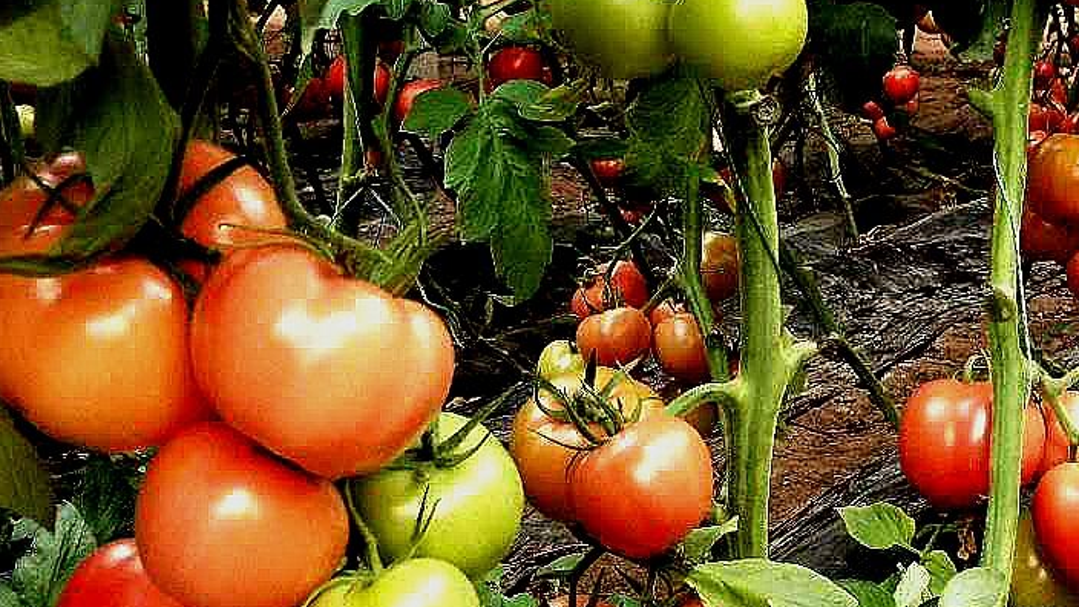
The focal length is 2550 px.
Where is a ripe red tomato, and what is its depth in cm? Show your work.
Position in the image: (318, 360)
Opposite edges: (198, 301), (434, 416)
Span in pixels = √((434 - 198)² + (416 - 301)²) = 263 px
True span ≈ 8.5 cm
Distance = focal length × true span / span in pixels = 2550 × 8.5 / 263 = 82.4 cm
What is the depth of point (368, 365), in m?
0.835
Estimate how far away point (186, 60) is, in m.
0.873
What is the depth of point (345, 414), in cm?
82.8
